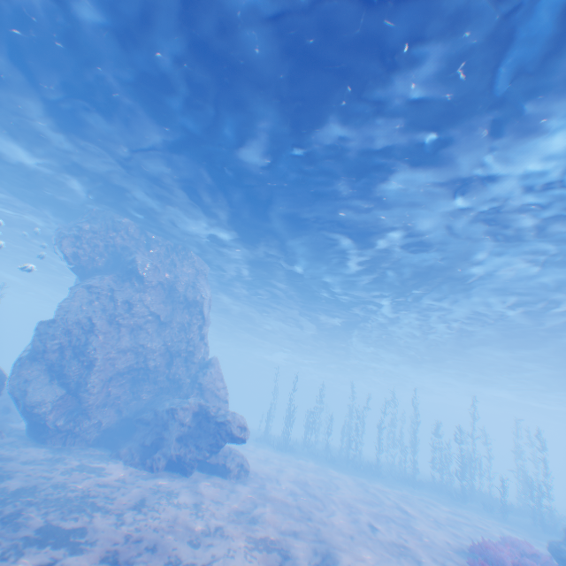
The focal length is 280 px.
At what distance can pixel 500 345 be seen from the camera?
979 inches

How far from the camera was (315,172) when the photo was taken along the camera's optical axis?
38.4 feet

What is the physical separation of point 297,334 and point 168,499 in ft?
90.7

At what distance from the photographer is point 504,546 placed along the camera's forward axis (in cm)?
1145

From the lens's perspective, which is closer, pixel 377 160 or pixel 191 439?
pixel 377 160

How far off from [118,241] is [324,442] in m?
36.8

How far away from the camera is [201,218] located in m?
16.7

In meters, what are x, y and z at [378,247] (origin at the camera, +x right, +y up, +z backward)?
(5.25, 1.96, -15.48)

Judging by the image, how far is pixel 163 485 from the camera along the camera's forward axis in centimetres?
1114

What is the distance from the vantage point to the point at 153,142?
39.7 feet

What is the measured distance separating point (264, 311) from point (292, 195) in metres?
19.2

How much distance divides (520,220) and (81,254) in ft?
74.3

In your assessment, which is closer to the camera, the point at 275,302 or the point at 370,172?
the point at 370,172

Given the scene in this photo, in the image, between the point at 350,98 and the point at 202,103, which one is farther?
the point at 202,103

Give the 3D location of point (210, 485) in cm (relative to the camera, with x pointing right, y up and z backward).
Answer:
(-324, -896, -1255)

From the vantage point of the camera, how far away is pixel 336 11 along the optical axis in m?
6.93

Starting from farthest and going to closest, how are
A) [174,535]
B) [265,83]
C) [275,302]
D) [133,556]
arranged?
[275,302] > [265,83] > [174,535] > [133,556]

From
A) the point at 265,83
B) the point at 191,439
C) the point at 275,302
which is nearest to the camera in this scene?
the point at 265,83

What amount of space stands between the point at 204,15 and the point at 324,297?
62.1ft

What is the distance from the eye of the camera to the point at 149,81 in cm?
964

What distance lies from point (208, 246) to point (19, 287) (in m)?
50.3

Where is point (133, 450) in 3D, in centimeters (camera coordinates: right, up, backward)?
(-718, -803, -1356)

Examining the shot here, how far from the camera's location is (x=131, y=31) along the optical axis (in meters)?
8.34
